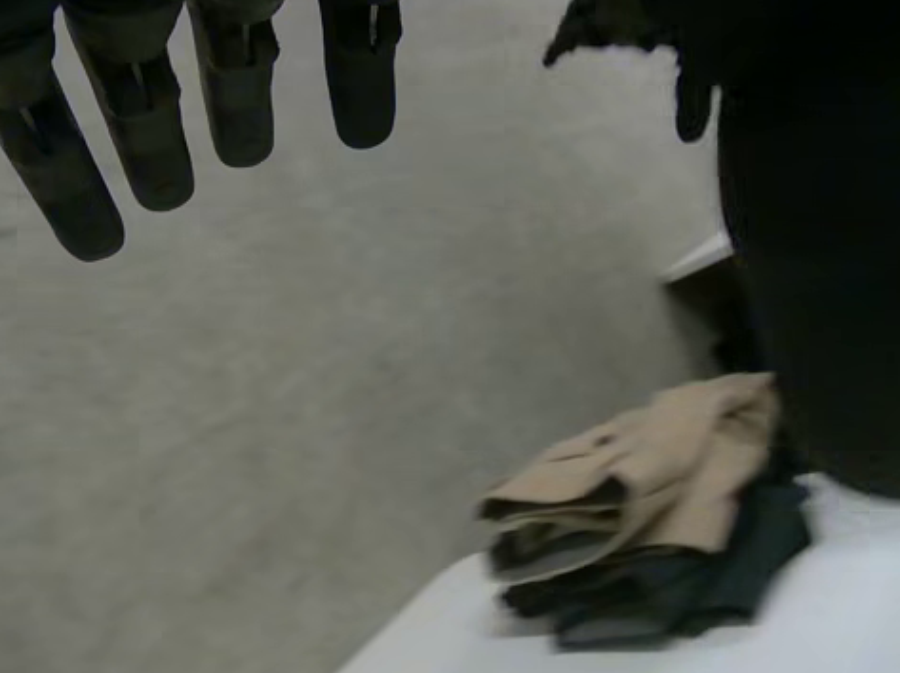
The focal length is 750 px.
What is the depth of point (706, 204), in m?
2.00
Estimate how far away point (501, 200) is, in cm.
131.6
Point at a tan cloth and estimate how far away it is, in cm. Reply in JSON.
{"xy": [645, 481], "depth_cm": 53.3}
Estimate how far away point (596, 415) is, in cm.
133.7
